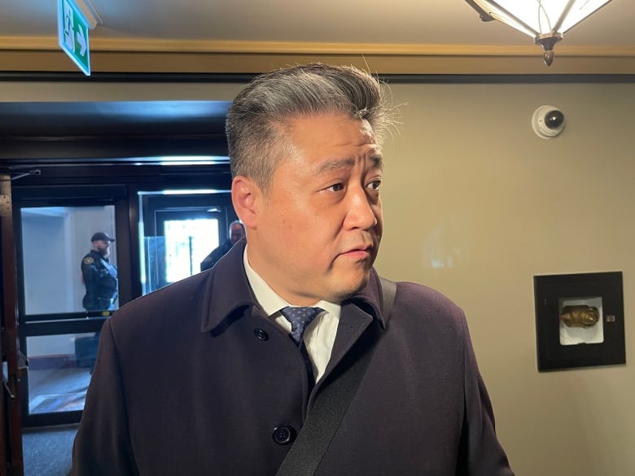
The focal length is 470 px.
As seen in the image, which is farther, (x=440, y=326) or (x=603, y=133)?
(x=603, y=133)

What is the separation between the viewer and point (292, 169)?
0.83 m

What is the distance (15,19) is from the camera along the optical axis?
1.61 m

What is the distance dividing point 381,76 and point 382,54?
0.29 feet

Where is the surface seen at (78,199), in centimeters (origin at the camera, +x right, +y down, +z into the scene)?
(-173, -28, 341)

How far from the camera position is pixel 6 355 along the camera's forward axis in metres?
2.39

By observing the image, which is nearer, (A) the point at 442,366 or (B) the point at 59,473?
(A) the point at 442,366

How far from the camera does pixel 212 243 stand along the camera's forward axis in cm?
342

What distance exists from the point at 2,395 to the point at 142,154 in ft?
4.37

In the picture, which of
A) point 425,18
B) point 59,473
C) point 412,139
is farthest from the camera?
point 59,473

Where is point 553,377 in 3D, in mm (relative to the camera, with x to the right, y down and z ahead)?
(1081, 636, 2156)

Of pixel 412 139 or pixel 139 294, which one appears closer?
pixel 412 139

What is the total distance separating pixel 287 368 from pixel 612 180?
203 cm

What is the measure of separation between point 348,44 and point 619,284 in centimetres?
166

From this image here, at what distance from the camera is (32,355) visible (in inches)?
147

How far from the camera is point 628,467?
2.22m

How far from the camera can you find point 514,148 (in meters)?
2.14

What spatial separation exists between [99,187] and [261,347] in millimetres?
2800

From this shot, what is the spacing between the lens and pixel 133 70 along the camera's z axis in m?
1.85

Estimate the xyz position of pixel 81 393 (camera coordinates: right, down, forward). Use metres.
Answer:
(-1.98, 1.30, 3.94)

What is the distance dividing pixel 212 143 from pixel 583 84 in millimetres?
1793

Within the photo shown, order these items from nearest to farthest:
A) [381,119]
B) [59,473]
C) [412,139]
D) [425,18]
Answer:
[381,119], [425,18], [412,139], [59,473]

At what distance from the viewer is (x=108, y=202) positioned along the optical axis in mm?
3393
